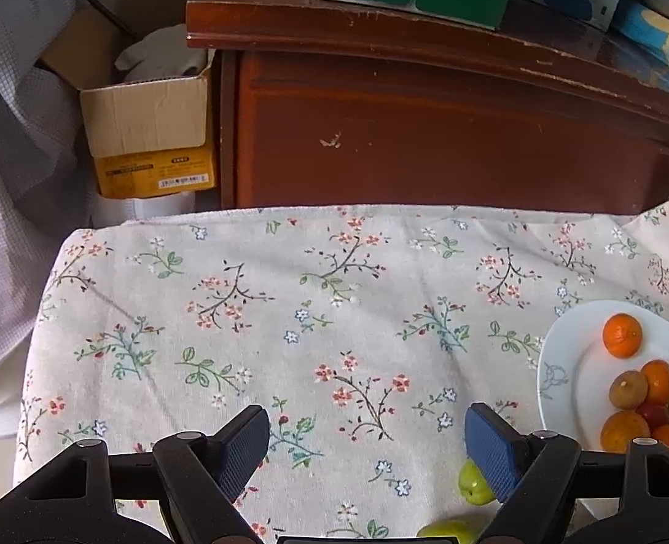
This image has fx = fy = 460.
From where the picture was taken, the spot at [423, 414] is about 24.9 centimetres away.
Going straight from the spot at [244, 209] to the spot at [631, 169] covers 34.7 centimetres.
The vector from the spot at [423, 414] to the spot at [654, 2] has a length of 57.6 centimetres.
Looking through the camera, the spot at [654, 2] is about 40.2 centimetres away.
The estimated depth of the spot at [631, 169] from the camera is 35.7 centimetres.
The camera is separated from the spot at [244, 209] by 33.6 centimetres.
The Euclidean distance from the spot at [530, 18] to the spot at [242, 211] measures 29.5 centimetres.
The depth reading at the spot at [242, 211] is 33.5 centimetres.
